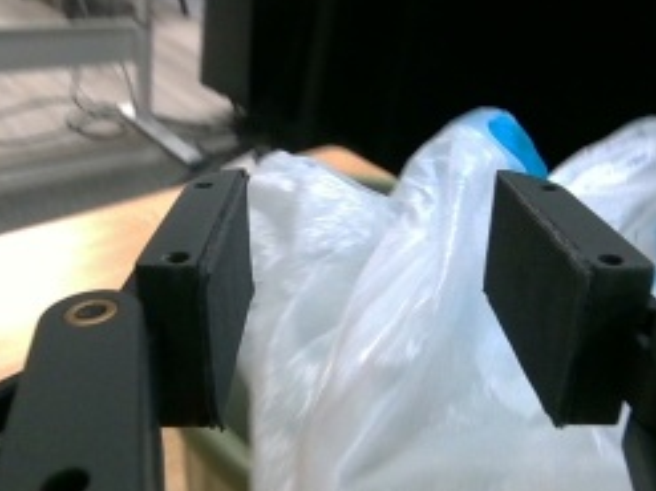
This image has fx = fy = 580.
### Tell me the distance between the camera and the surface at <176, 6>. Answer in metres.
Looks like 3.71 meters.

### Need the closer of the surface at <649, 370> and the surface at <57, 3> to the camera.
Closer: the surface at <649, 370>

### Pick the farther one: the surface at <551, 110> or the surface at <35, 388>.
The surface at <551, 110> is deeper.

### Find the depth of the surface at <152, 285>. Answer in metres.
Somewhere near 0.08 meters.

